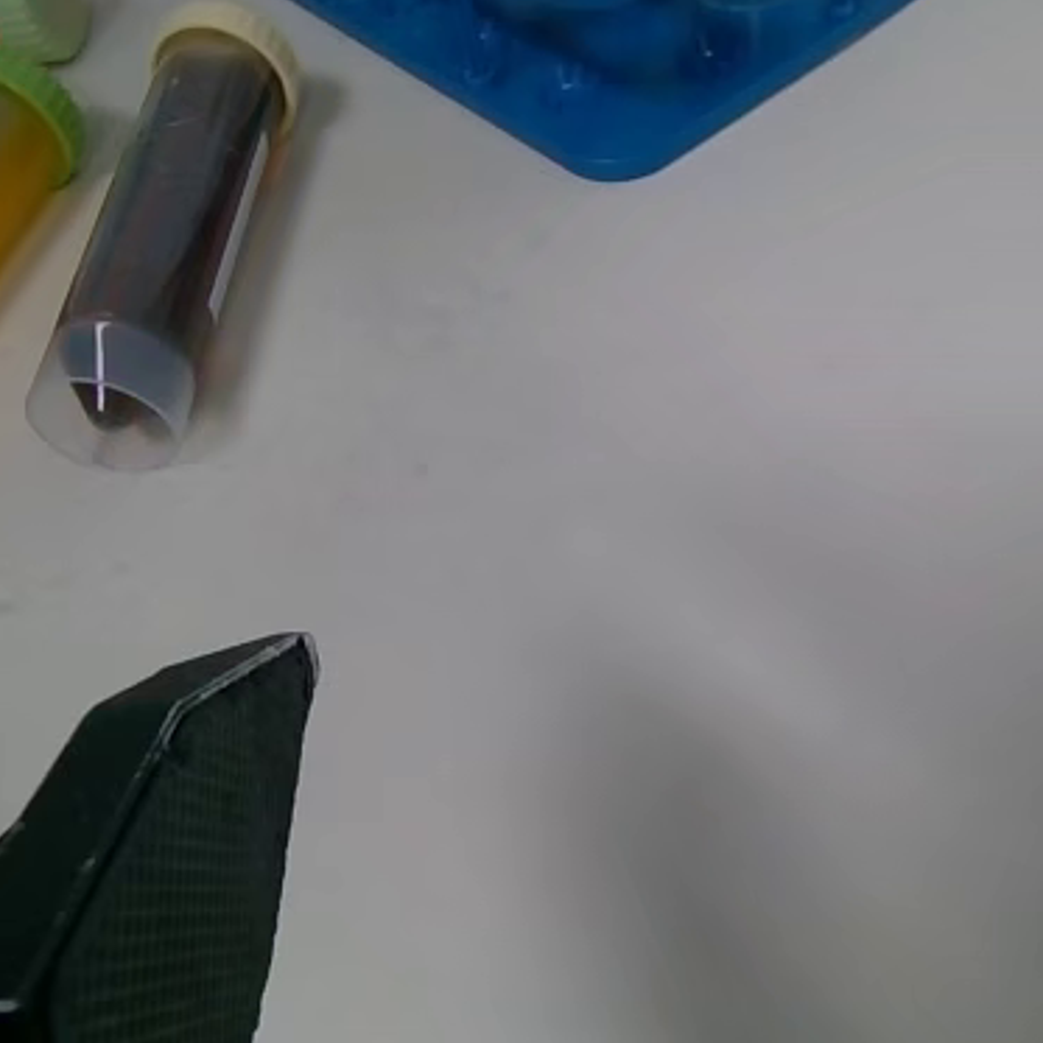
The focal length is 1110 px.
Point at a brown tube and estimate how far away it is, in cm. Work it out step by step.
Position in the image: (177, 230)
Edge pixels: (98, 213), (237, 264)
Span in the image = sqrt((237 - 98)**2 + (264 - 213)**2) = 148 px
Real span ~ 2.9 cm
Distance from the camera = focal length * real span / span in the image = 1110 * 2.9 / 148 = 21.8 cm
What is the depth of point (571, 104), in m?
0.264
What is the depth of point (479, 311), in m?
0.238
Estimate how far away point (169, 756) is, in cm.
6.9
